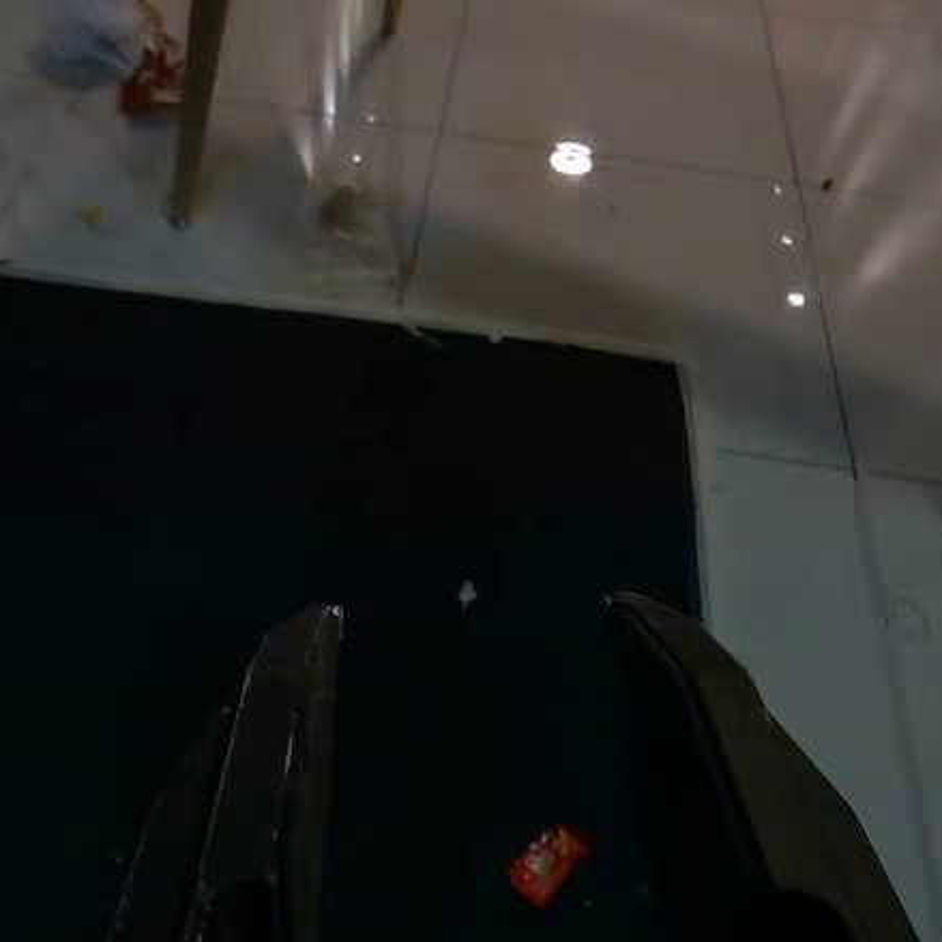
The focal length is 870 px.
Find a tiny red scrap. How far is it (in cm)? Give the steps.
Location: (543, 867)
Opposite edges: (520, 894), (575, 831)
Apparent size = √((575 − 520)² + (894 − 831)²) = 84 px
Physical size ≈ 7.1 cm
Distance = focal length × physical size / apparent size = 870 × 7.1 / 84 = 73.5 cm
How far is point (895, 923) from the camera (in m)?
0.07
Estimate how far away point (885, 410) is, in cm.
104.9
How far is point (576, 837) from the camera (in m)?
0.75
